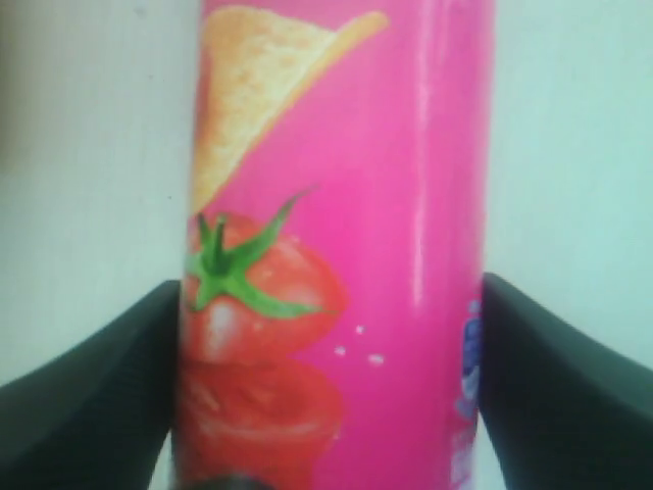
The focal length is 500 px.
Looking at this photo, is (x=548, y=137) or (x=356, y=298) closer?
(x=356, y=298)

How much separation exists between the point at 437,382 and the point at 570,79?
0.14 meters

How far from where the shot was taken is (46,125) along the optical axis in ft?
0.57

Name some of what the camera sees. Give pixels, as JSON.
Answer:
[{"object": "pink tube", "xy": [347, 256]}]

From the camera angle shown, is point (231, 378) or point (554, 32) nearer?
point (231, 378)

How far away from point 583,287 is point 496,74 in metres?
0.10

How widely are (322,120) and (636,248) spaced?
0.18 m

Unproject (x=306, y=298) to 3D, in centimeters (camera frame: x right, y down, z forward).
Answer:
(-0.3, 1.3, 8.8)

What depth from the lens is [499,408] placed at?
107 millimetres

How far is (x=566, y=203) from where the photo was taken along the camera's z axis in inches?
7.90

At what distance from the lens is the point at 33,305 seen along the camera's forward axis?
192 millimetres

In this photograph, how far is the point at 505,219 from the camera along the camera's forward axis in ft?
0.66

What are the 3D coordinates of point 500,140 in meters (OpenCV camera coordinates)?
(0.067, -0.031, 0.192)

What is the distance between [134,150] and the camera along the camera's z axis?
18.0 cm

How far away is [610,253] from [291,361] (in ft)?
0.57

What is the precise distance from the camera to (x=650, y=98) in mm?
195

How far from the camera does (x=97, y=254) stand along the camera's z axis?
0.619 ft
